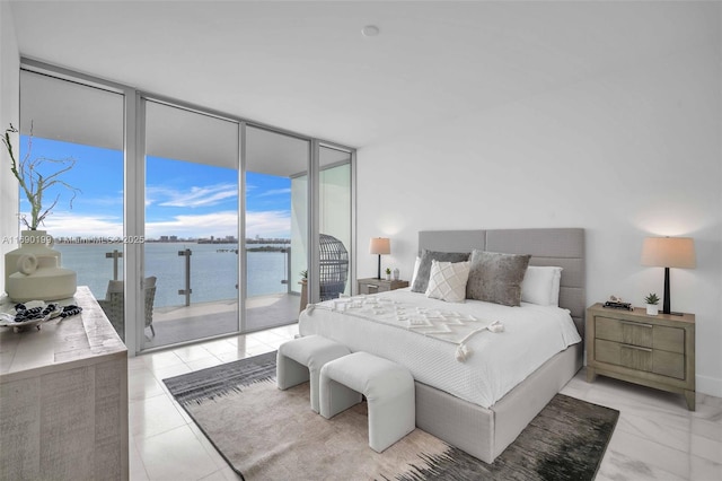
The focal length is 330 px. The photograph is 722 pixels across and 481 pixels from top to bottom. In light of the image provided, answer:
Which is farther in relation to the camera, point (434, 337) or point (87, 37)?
point (87, 37)

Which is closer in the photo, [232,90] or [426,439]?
[426,439]

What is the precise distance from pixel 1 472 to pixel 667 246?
3792mm

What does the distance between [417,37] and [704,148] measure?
2.51 m

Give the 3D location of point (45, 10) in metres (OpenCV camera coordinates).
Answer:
(-2.17, -1.58, 2.29)

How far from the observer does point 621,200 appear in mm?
3105

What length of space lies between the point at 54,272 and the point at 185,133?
9.82 ft

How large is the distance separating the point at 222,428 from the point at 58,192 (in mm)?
2793

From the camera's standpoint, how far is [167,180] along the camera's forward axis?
12.7 ft

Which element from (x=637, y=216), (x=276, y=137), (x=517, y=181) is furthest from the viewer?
(x=276, y=137)

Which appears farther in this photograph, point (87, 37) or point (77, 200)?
point (77, 200)

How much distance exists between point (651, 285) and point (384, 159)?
11.8 feet

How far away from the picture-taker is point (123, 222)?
11.5 ft

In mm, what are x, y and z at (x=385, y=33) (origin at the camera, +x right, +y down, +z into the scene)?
(185, -1580, 2545)

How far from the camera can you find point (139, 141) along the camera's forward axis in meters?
3.57

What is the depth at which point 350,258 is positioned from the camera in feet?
18.8

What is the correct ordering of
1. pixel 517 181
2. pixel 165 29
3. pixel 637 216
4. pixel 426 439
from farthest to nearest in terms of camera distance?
pixel 517 181 > pixel 637 216 > pixel 165 29 > pixel 426 439

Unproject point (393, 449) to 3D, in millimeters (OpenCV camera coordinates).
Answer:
(191, 1243, 1979)

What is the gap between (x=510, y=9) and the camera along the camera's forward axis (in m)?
2.28

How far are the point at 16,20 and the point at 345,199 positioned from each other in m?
4.10

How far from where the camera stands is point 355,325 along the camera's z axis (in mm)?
2668

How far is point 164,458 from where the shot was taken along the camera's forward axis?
6.34 ft

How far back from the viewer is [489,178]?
401cm
